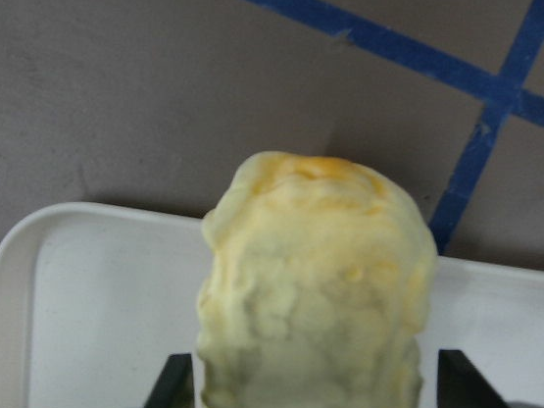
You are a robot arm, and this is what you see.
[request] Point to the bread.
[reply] (x=317, y=280)
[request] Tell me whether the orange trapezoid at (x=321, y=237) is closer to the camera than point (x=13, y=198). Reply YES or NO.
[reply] I can't see the orange trapezoid here.
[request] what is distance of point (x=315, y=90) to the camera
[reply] 0.163 m
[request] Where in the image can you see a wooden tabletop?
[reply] I'd need a view that shows the wooden tabletop, and this one doesn't.
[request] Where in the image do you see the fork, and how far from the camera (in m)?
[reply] I don't see the fork anywhere in the frame.
